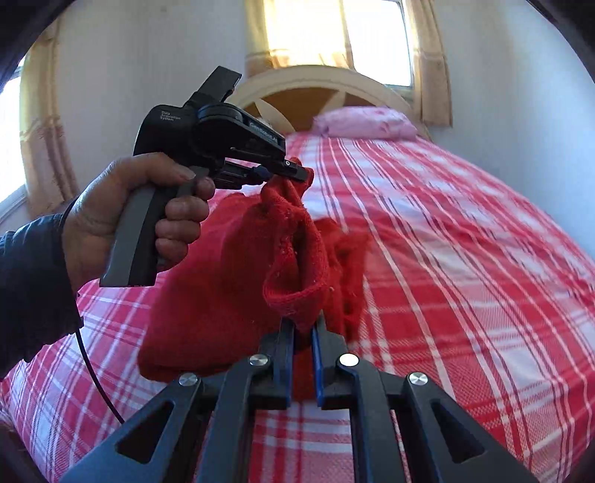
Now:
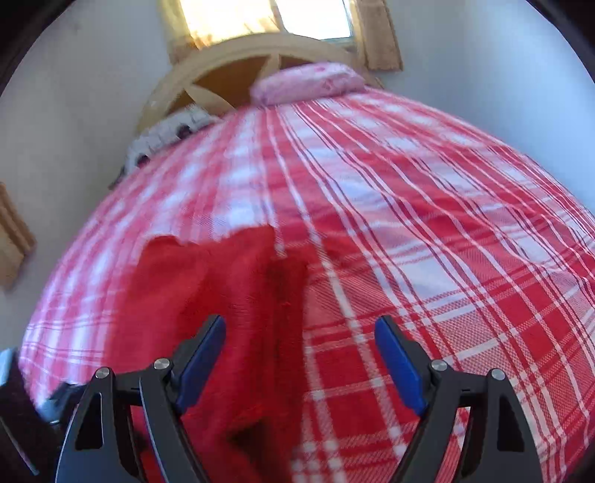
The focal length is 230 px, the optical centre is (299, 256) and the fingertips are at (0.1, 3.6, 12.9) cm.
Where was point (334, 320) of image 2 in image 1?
[384, 271]
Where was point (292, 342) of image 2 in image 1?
[357, 275]
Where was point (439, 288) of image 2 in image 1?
[458, 268]
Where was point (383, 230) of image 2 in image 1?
[421, 233]
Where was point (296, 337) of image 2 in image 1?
[358, 276]
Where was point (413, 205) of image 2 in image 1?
[444, 223]
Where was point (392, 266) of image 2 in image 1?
[426, 251]
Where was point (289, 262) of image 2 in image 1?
[352, 237]
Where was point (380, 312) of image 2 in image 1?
[417, 272]
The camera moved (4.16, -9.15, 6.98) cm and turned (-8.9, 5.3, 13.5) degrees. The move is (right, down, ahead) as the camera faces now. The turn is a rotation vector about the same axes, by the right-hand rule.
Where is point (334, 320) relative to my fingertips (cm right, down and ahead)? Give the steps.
Same point in image 1: (384, 271)
Lens distortion: small
With the camera's turn undone = (384, 271) rotated by (8.9, -5.3, -13.5) degrees = (358, 218)
Disparity in y = 218 - 320 = -102 px
Pixels from centre = 218 - 256 = -38 px
Depth = (focal length × move down - pixels from centre × move ahead) / disparity = (230 × (-9.15) - (-38) × 6.98) / (-102) = (-2104.5 - (-265.24)) / (-102) = -1839.26 / (-102) = 18.0 cm
Right of the camera ≈ 2.8 cm
Down from the camera ≈ 5.2 cm
From the fingertips = (right, down, depth) - fingertips = (2.8, 5.2, 18.0) - (0.1, 3.6, 12.9) = (2.7, 1.6, 5.1) cm
Between the fingers? no
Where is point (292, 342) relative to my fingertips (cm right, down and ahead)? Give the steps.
Same point in image 1: (357, 275)
Lens distortion: small
With the camera's turn undone = (357, 275) rotated by (8.9, -5.3, -13.5) degrees = (334, 228)
Disparity in y = 228 - 342 = -114 px
Pixels from centre = 228 - 256 = -28 px
Depth = (focal length × move down - pixels from centre × move ahead) / disparity = (230 × (-9.15) - (-28) × 6.98) / (-114) = (-2104.5 - (-195.44)) / (-114) = -1909.06 / (-114) = 16.7 cm
Right of the camera ≈ -0.5 cm
Down from the camera ≈ 6.6 cm
From the fingertips = (right, down, depth) - fingertips = (-0.5, 6.6, 16.7) - (0.1, 3.6, 12.9) = (-0.6, 3.0, 3.8) cm
Between the fingers? no
